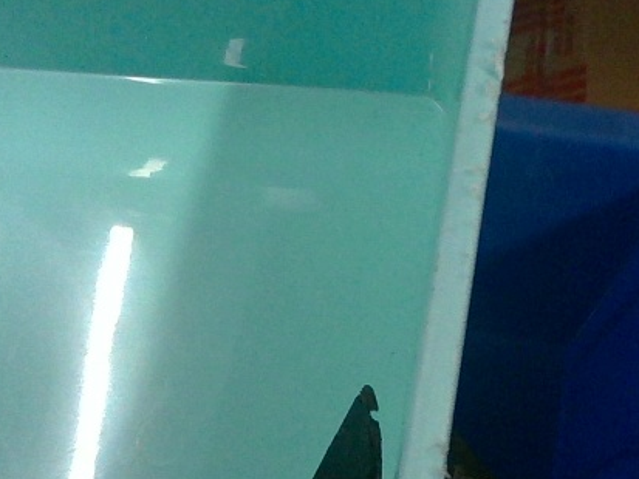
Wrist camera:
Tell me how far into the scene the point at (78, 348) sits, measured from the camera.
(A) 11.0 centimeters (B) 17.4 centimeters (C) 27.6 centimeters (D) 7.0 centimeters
B
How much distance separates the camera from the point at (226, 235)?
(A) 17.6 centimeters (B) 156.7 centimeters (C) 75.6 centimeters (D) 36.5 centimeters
A
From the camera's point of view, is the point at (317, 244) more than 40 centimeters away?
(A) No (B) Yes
A
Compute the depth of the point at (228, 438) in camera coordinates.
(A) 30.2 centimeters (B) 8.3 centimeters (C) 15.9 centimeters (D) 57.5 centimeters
C
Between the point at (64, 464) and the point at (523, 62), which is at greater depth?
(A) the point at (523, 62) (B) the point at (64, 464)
A
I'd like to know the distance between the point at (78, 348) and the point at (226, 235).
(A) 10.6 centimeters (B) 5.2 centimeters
B
